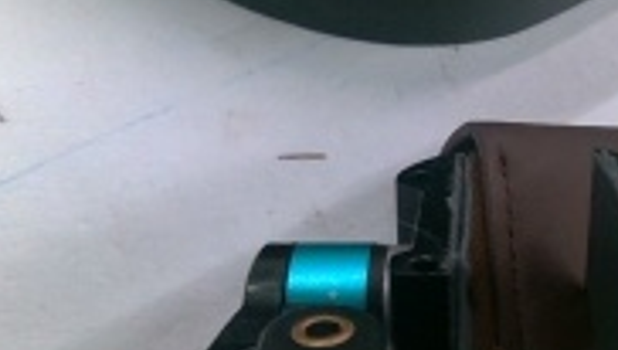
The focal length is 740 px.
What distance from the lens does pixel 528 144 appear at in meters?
0.110

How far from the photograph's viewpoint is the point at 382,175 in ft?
0.445

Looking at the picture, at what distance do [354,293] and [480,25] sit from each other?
3.55 inches

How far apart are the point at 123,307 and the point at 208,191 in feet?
0.076

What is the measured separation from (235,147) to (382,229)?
0.094 ft

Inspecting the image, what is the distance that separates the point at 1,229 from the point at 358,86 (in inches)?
2.56

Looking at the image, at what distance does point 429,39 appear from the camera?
152 millimetres

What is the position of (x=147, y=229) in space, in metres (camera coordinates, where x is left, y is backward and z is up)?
(0.024, -0.122, -0.009)

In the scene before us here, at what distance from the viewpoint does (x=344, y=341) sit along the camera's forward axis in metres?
0.070

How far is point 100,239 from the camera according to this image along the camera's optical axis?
120 mm

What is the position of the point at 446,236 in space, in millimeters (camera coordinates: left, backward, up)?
(-15, -80, -7)

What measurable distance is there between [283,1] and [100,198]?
0.050 meters

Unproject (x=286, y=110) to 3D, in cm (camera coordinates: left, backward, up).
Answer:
(0.3, -13.8, 1.2)

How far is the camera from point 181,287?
11.8 centimetres

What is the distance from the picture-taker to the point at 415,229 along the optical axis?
83 millimetres

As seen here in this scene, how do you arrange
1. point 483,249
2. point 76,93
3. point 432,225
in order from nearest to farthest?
point 432,225 < point 483,249 < point 76,93

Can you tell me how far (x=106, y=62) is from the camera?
5.35 inches

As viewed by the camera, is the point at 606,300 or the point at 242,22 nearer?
the point at 606,300

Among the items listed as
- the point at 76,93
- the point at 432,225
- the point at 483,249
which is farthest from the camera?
the point at 76,93

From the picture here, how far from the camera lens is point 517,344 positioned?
93 mm

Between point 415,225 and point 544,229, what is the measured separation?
0.088ft

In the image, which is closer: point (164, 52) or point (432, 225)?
point (432, 225)

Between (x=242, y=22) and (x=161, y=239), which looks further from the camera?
(x=242, y=22)
